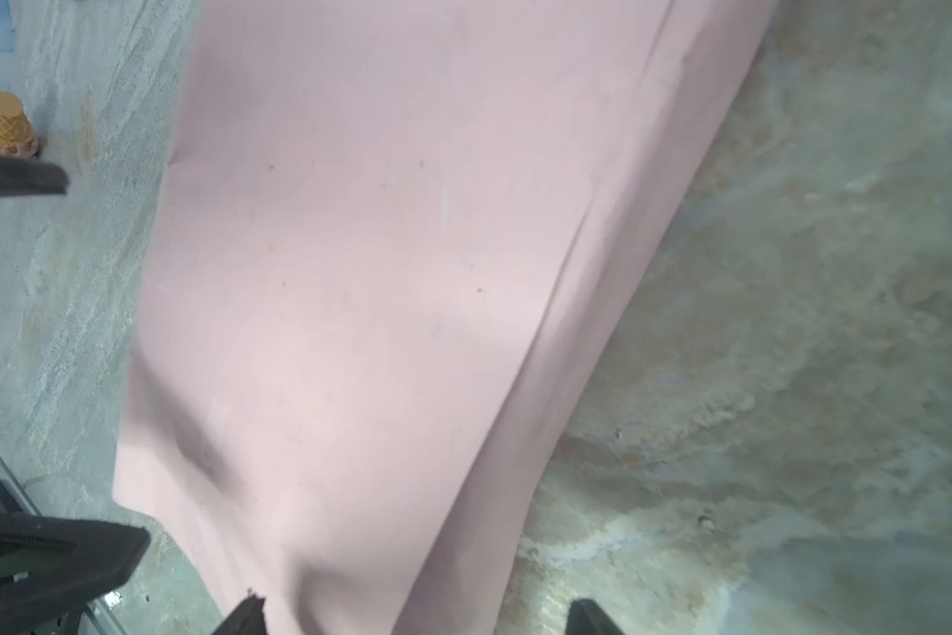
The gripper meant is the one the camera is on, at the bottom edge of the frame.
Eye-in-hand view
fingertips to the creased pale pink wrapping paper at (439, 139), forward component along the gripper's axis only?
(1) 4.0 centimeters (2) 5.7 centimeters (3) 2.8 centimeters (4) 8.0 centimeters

1

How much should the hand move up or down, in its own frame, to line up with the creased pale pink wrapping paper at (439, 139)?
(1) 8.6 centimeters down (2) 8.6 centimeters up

2

